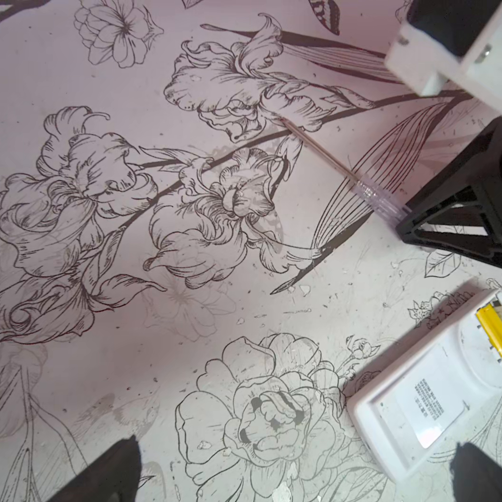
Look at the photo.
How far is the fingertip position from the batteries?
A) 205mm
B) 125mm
A
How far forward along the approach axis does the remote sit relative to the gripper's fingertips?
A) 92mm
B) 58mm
A
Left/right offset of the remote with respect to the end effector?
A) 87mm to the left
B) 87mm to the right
B
